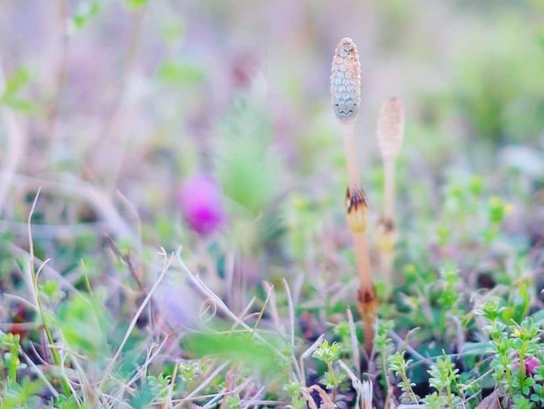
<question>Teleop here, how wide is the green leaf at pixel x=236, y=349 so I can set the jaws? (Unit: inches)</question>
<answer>0.3 in</answer>
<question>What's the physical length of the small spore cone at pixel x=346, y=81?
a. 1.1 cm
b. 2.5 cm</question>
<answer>b.</answer>
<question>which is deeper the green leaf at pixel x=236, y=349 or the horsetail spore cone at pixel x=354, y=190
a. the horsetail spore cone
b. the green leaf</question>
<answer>a.</answer>
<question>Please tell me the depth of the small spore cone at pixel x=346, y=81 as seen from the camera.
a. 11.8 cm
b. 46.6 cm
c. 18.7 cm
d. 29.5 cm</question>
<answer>d.</answer>
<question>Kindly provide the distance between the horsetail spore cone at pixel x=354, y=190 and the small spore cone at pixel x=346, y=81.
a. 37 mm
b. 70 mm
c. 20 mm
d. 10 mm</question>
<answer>a.</answer>
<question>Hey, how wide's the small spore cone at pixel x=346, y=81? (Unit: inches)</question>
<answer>0.3 in</answer>
